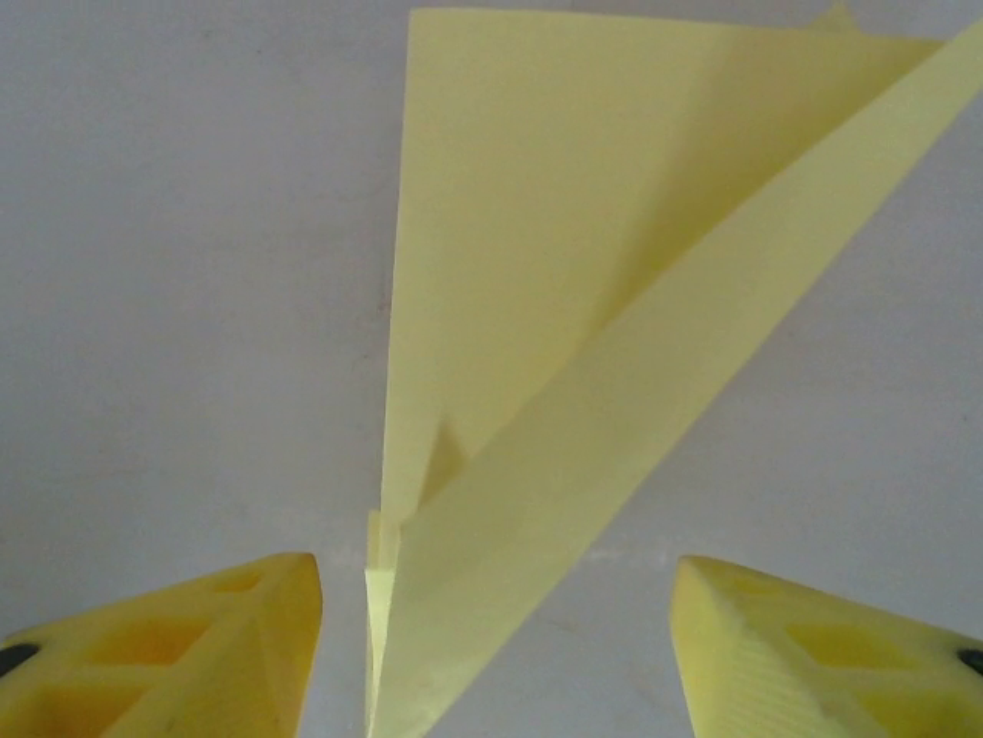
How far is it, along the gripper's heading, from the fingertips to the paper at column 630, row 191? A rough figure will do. 0.05m
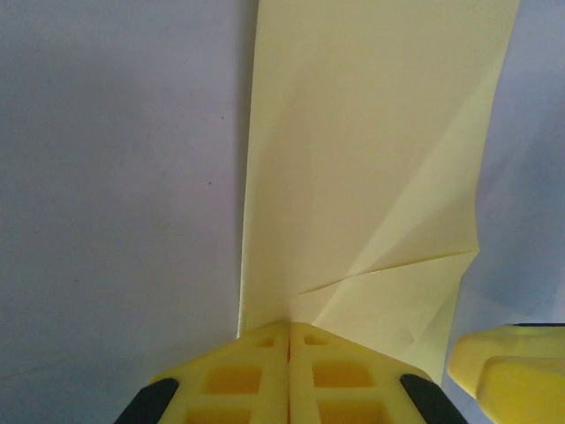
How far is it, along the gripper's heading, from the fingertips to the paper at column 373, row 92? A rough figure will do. 0.03m
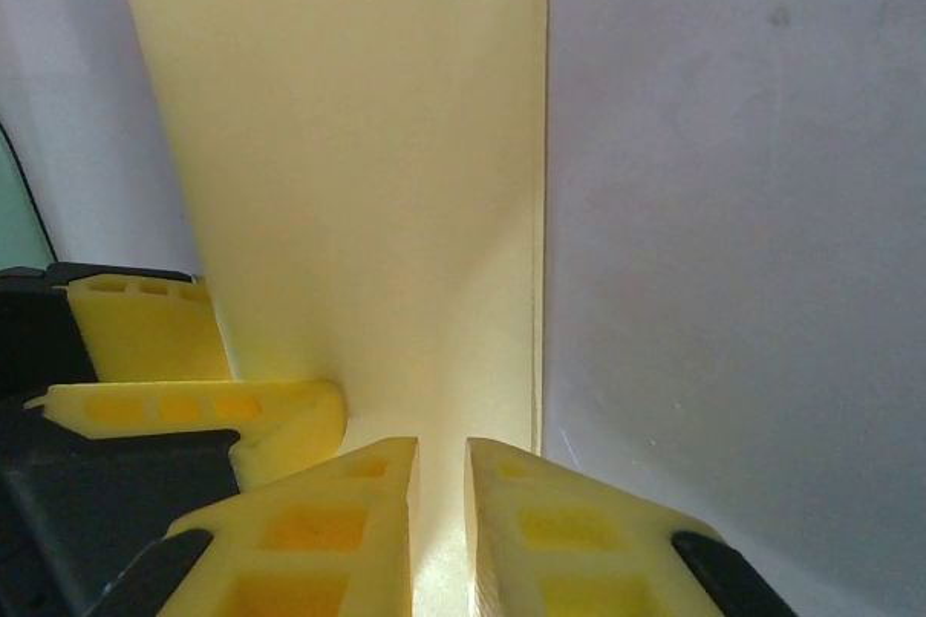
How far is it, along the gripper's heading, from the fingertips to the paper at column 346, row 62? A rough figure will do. 0.04m
